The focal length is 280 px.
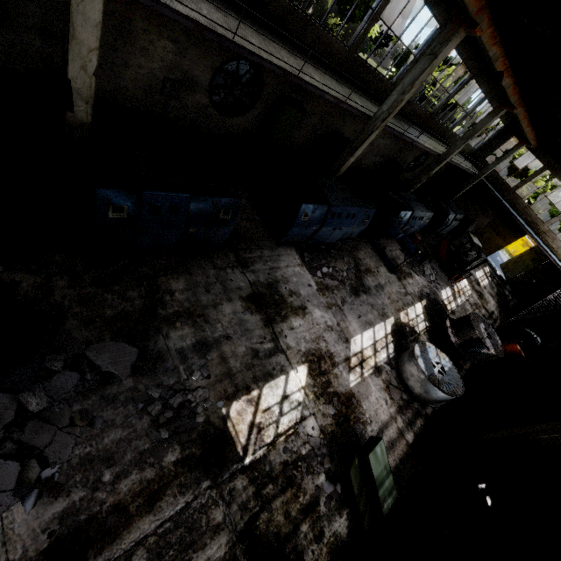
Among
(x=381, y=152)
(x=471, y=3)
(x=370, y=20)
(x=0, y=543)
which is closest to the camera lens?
(x=0, y=543)

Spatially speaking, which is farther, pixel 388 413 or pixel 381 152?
pixel 381 152

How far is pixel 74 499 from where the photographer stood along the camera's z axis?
4.17 meters

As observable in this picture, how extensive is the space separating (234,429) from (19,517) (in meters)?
3.35

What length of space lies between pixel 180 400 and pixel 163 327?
1615mm

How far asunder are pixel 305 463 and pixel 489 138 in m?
31.8

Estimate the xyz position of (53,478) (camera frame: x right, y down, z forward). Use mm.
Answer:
(-3374, 2932, 4160)

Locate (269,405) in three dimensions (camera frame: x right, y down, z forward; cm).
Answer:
(-26, 298, 668)

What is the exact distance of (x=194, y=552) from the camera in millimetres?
4586

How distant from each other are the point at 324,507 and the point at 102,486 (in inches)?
176

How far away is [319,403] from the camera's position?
24.6ft

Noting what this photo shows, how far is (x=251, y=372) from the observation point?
271 inches

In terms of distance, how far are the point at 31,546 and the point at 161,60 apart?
1129 cm

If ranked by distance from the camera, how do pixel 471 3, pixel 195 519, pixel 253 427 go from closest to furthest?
pixel 195 519 → pixel 253 427 → pixel 471 3

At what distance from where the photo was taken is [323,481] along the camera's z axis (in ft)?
21.1

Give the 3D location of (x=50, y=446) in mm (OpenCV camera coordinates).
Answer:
(-3541, 2556, 4316)

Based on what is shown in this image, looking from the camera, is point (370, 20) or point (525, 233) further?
point (525, 233)

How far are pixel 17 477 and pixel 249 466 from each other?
3.70m

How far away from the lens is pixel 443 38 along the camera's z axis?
931 cm

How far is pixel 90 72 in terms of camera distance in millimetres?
5512

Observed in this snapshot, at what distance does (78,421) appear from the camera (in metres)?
4.65

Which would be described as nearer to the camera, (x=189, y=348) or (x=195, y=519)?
(x=195, y=519)

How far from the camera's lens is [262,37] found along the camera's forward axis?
27.4 ft
